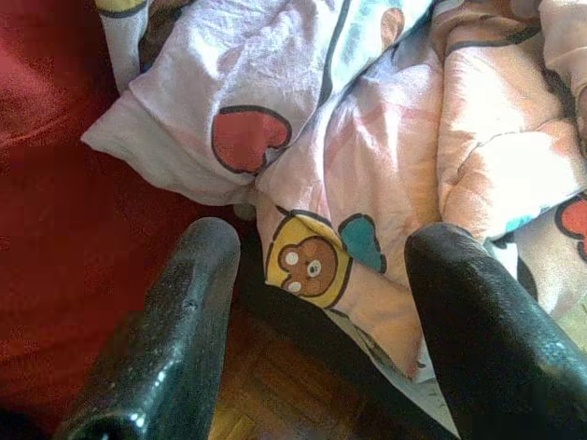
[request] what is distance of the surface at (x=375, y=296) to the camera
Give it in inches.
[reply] 11.0 in.
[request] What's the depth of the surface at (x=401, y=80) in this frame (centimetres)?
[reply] 28.1 cm.
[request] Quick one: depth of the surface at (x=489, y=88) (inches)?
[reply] 10.0 in.
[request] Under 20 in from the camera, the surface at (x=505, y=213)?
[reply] Yes.
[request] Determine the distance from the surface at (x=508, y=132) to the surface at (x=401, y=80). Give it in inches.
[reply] 3.5 in.
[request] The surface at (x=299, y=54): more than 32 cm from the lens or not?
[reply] No.
